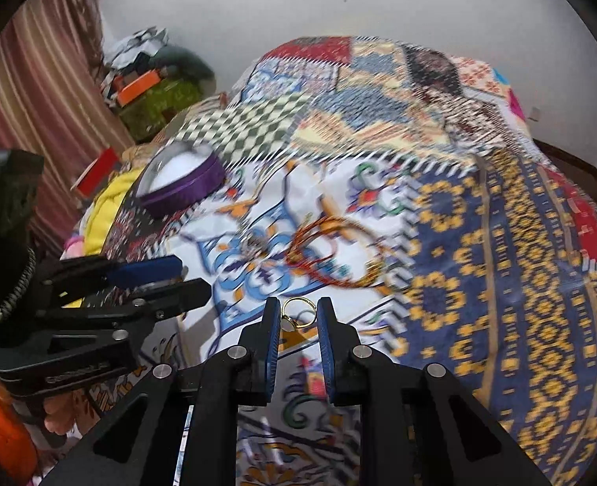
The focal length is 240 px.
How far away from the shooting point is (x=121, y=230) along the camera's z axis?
0.254 meters

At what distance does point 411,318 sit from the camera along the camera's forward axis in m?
0.130

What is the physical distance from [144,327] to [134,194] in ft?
0.846

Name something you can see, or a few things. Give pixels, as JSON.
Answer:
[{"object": "gold ring", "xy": [298, 313]}, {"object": "striped curtain", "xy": [39, 103]}]

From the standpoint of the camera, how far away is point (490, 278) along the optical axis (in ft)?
0.385

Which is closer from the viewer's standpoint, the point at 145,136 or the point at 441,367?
the point at 441,367

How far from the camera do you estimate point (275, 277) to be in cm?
16.1

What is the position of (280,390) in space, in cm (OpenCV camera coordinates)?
(-1.0, 8.0, 11.5)

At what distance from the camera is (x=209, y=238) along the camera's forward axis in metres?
0.193

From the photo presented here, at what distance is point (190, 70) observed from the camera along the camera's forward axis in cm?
116.7

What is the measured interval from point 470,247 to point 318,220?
116 millimetres

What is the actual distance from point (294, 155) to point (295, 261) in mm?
96

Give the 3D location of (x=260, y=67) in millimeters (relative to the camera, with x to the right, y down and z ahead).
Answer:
(-91, -429, 477)

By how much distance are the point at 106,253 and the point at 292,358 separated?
0.889 ft

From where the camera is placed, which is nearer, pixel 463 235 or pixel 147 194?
pixel 463 235

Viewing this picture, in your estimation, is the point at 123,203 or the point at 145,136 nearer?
the point at 123,203

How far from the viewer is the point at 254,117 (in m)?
0.270

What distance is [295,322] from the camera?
5.49 inches
